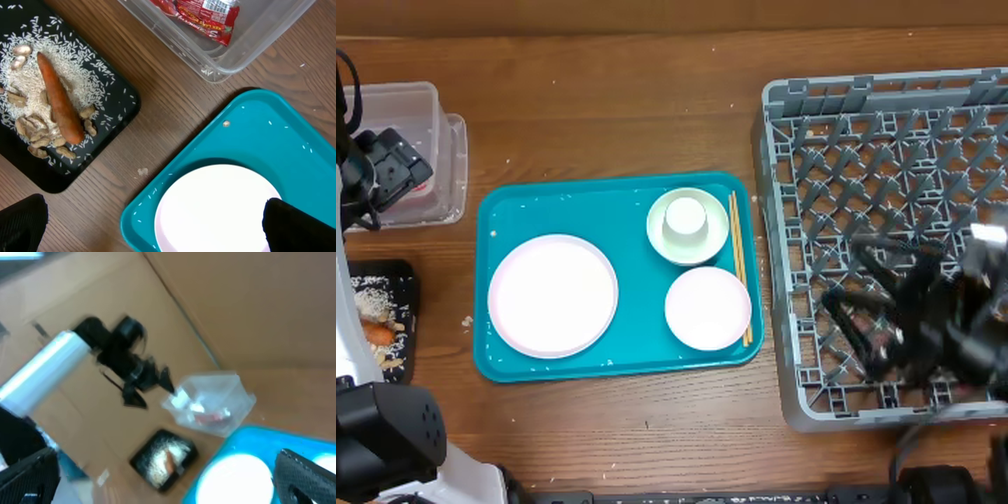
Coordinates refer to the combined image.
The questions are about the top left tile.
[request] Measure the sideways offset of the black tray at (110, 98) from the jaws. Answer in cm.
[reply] 6.3 centimetres left
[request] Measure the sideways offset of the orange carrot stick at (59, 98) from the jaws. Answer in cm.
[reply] 12.6 centimetres left
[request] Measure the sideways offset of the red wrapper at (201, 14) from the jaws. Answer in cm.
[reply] 5.4 centimetres right
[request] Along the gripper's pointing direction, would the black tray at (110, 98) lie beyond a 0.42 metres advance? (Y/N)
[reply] N
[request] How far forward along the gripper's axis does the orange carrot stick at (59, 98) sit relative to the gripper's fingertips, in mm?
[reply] ~213 millimetres
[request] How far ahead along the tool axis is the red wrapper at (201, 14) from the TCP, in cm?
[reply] ~23.3 centimetres
